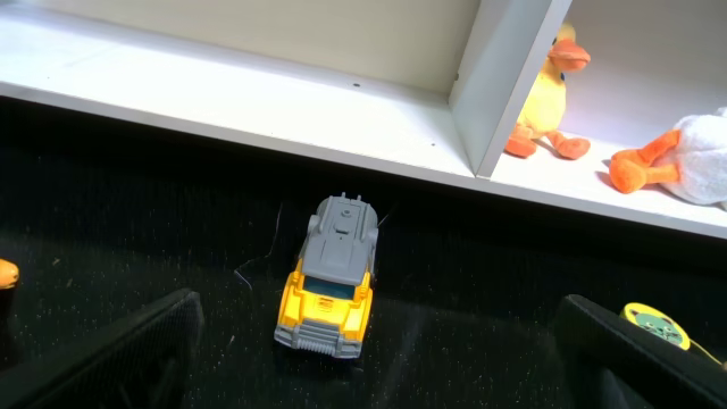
* **pixel (283, 150) z distance from camera (centimeters):** 29.6
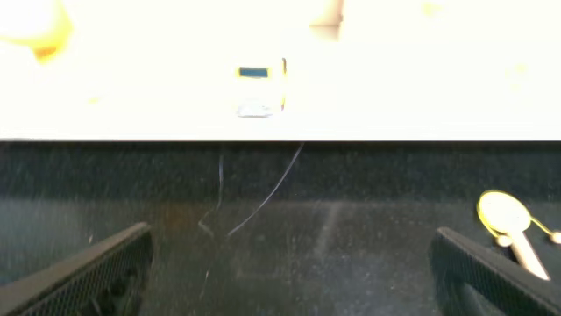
* **pixel (162, 188) z distance from camera (centimeters):** 36.8
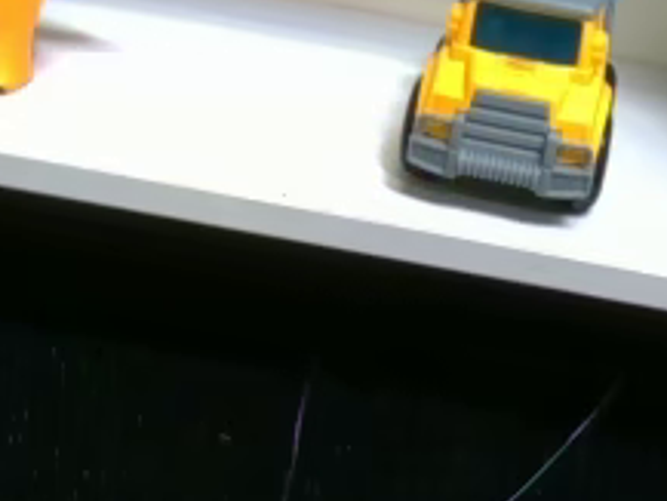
* **pixel (388, 477) z distance from camera (centimeters):** 34.4
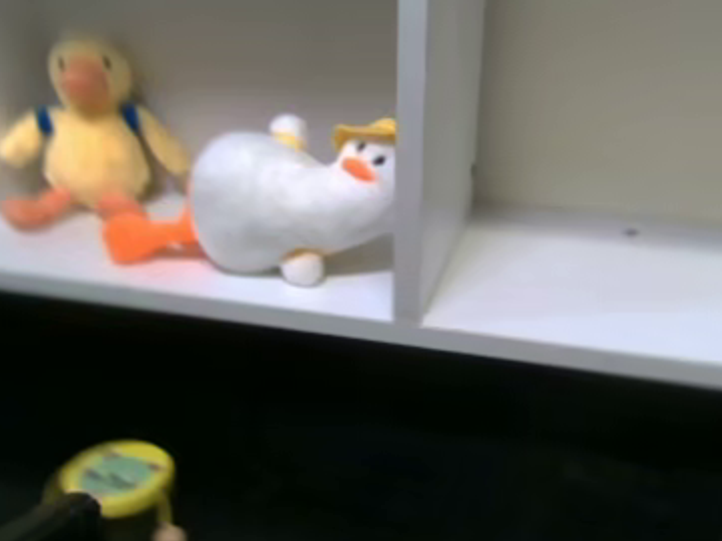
* **pixel (676, 153) z distance from camera (centimeters):** 44.0
